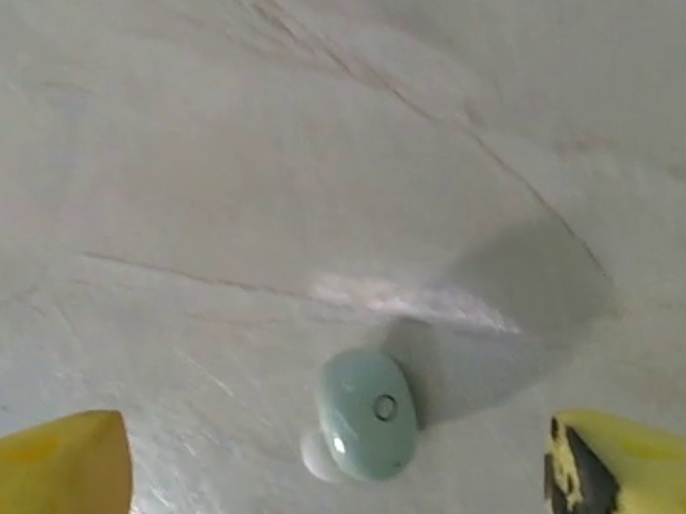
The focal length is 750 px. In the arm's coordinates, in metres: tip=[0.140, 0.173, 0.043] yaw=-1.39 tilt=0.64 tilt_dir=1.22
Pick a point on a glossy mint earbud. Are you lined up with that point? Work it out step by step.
Glossy mint earbud: at (369, 411)
Where the gripper would land if lowered straight down: (447, 356)
Gap right in the image ~ -0.009 m
Gap up in the image ~ -0.008 m
Image right, in the arm's axes = (cos(yaw), sin(yaw)) = (cos(-1.39), sin(-1.39)) = (0.180, -0.984)
Image up, in the arm's axes = (-sin(yaw), cos(yaw)) = (0.984, 0.180)
Move = gap right * image right + gap up * image up = -0.009 * (0.180, -0.984) + (-0.008) * (0.984, 0.180) = (-0.009, 0.007) m
Goal = tip + move = (0.140, 0.173) + (-0.009, 0.007) = (0.131, 0.180) m
Distance to move = sqrt((-0.009)**2 + 0.007**2) = 0.011 m
Lined up (within 0.02 m)? 0.011 < 0.02, so yes
